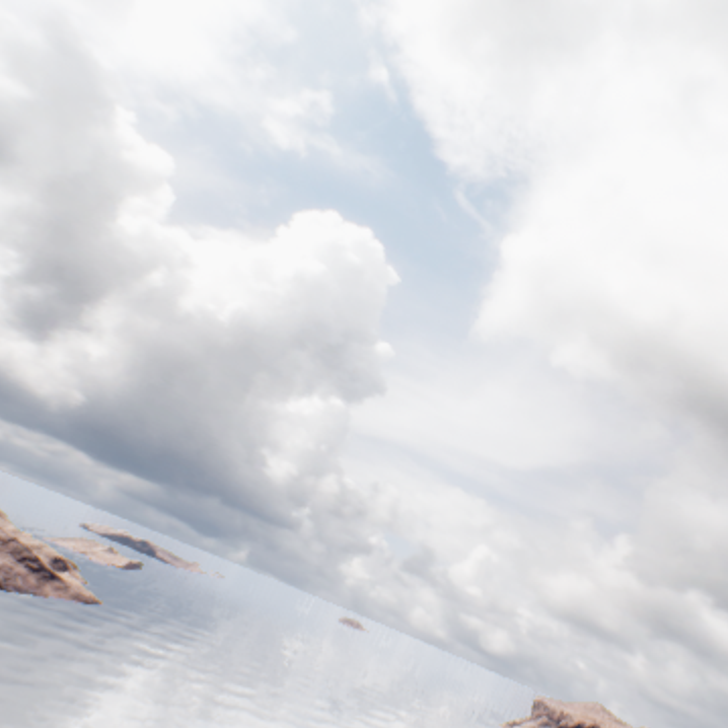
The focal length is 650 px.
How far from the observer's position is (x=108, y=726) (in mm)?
76855

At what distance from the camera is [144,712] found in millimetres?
86080

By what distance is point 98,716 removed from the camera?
78.9 m

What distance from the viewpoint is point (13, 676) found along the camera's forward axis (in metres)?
82.2

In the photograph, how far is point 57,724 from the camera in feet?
238
